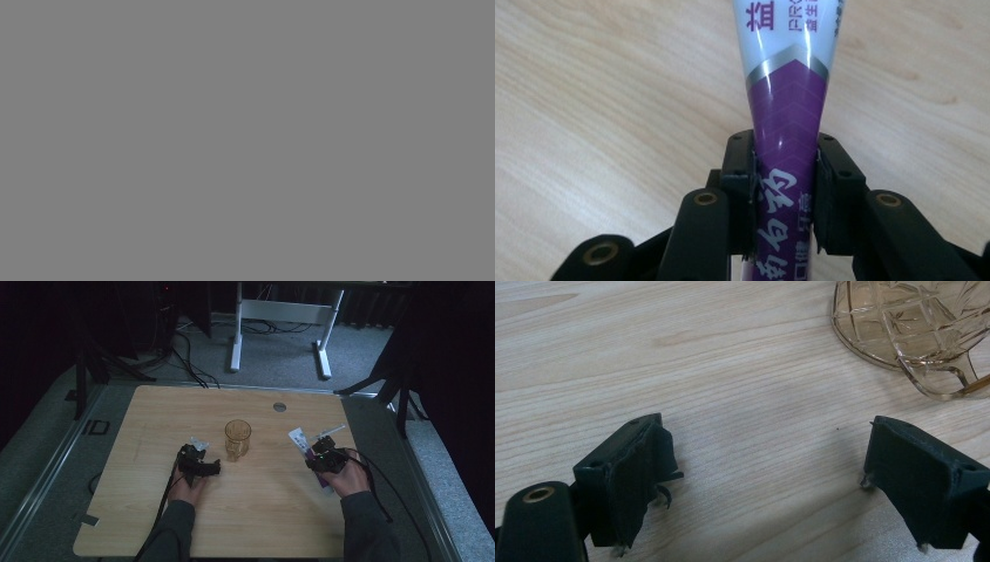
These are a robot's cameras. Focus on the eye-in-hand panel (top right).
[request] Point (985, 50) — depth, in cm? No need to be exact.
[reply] Approximately 22 centimetres.
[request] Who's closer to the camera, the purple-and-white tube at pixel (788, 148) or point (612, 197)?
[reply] The purple-and-white tube at pixel (788, 148), by the look of it.
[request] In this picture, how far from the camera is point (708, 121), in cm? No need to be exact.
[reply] 20 centimetres, roughly.
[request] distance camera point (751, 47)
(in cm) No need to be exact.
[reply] The camera is 8 centimetres from point (751, 47).
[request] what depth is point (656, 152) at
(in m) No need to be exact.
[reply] It's about 0.19 metres away.
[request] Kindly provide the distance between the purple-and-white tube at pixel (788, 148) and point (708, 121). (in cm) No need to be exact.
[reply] Estimated: 12 centimetres.
